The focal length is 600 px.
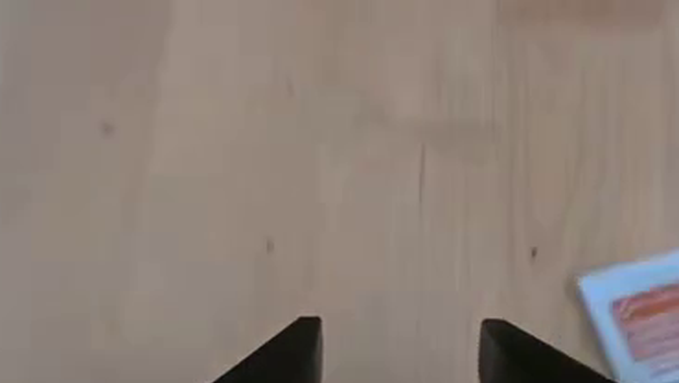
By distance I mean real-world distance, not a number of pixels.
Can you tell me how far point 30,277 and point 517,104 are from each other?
0.141 metres

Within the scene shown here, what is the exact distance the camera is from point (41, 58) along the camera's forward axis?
0.180 metres

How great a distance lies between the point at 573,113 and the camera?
17.0cm

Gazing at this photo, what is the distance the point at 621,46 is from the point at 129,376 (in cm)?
16.3

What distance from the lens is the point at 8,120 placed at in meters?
0.173

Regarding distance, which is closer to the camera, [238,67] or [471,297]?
[471,297]

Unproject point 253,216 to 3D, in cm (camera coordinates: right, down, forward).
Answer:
(-2.3, 0.7, 15.9)

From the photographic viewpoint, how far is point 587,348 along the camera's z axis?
0.146 m

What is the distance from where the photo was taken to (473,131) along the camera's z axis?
0.168m

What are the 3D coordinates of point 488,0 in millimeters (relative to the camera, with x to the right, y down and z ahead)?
(44, -56, 183)

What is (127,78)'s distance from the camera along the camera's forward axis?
0.177 meters

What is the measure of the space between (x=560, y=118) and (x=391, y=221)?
57mm

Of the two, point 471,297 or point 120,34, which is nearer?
point 471,297

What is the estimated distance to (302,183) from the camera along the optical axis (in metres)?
0.163

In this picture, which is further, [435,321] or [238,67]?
[238,67]

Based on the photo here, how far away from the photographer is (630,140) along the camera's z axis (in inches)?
6.57

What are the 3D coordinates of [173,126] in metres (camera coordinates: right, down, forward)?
(-0.047, -0.018, 0.170)

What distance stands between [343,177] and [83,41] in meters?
0.090

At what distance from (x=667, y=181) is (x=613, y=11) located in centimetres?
5.4

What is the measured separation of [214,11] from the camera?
184 mm
